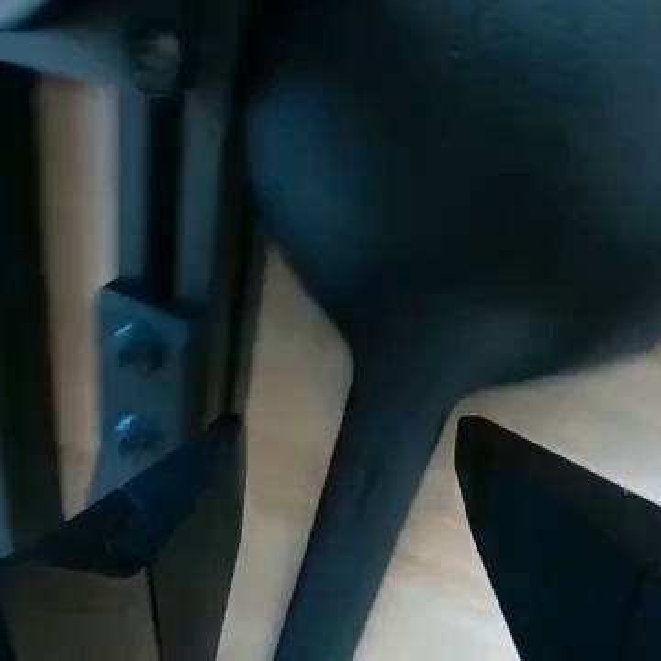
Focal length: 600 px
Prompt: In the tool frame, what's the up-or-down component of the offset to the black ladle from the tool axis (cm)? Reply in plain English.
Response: In the wrist view, the vertical jog that puts the tool tip in line with the black ladle is 5.0 centimeters up.

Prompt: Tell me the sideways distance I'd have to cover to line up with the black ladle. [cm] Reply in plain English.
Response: Measured sideways from the fingers, the position of the black ladle is 2.4 centimeters right.

